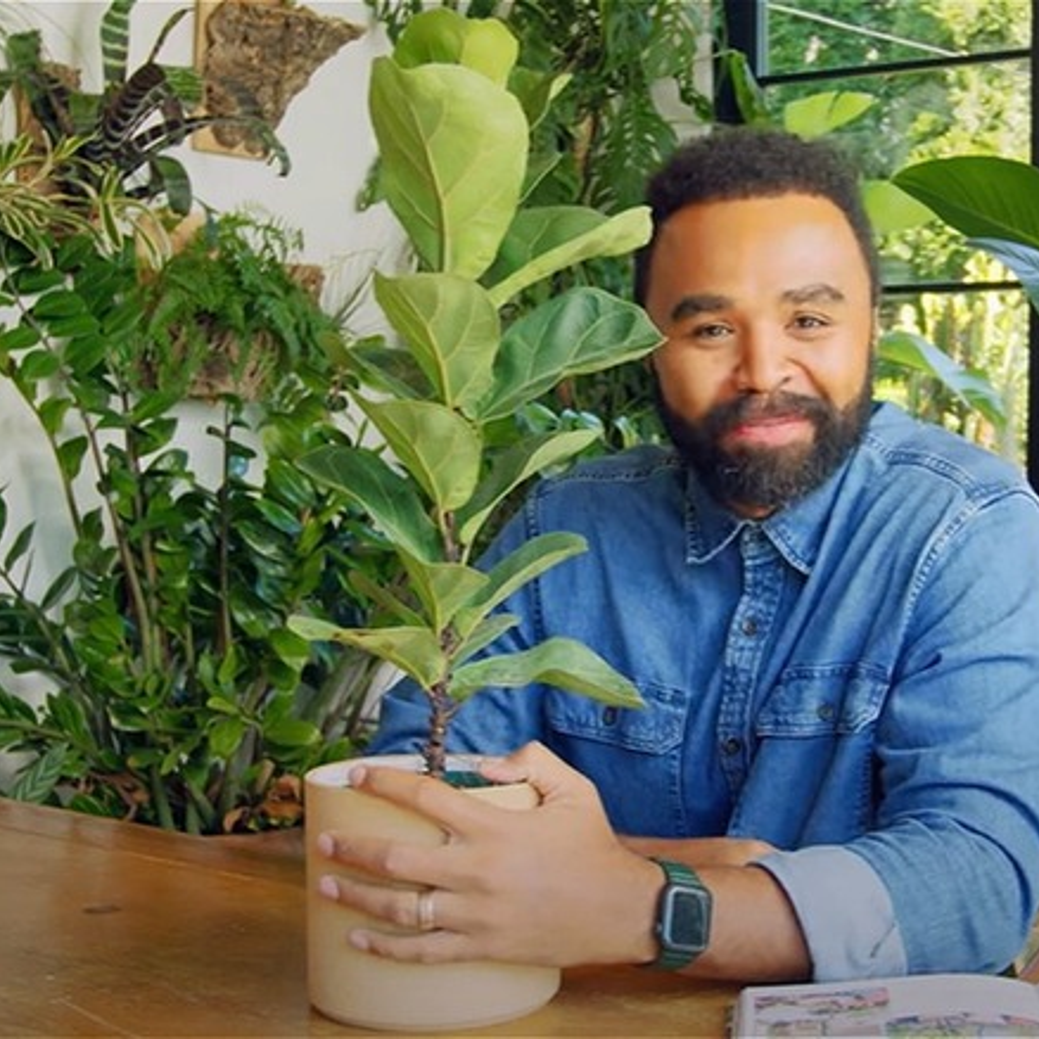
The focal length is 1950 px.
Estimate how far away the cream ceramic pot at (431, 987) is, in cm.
109.8
